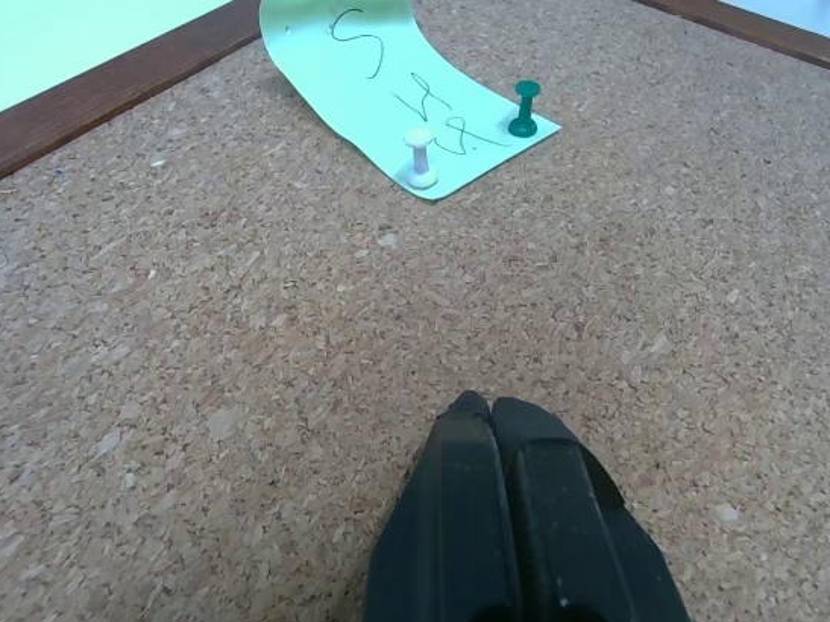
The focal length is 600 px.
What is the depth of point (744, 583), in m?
0.09
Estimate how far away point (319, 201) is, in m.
0.14
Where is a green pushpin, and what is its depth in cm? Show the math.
Pixel: (525, 111)
Opposite edges: (522, 137), (526, 81)
Apparent size = √((526 - 522)² + (137 - 81)²) = 56 px
True size ≈ 1.4 cm
Distance from the camera = focal length × true size / apparent size = 600 × 1.4 / 56 = 15.0 cm
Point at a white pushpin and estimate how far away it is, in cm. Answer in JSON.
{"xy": [419, 157], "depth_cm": 13.9}
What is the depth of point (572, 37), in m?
0.19
